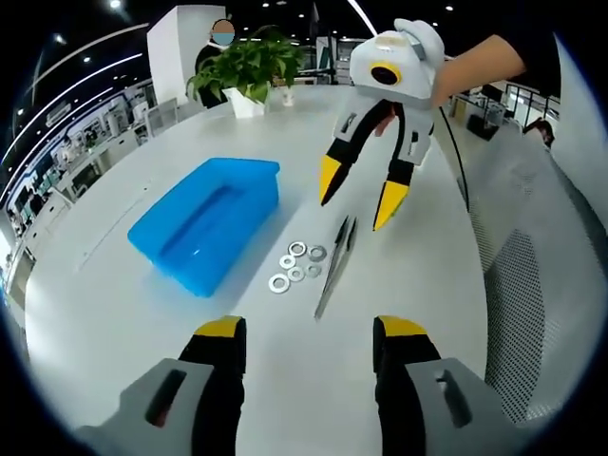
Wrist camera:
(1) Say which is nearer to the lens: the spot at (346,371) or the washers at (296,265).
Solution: the spot at (346,371)
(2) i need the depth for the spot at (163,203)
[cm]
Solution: 20cm
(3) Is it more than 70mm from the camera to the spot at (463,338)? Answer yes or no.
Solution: yes
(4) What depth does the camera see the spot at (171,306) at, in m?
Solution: 0.15m
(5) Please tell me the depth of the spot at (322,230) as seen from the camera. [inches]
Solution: 9in
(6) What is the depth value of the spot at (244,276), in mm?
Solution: 181mm
